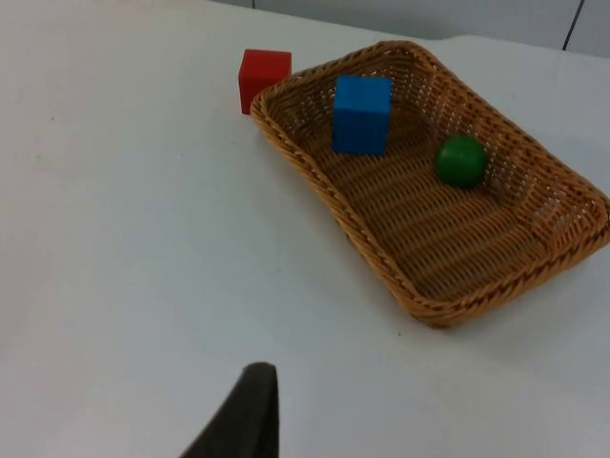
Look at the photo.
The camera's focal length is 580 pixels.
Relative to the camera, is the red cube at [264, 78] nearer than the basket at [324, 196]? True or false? false
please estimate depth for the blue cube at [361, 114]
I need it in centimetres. around 51.3 cm
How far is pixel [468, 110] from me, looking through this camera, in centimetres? around 52.9 cm
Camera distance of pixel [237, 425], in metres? around 0.088 m
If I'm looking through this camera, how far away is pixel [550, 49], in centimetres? around 69.0 cm
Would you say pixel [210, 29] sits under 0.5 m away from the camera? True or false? false
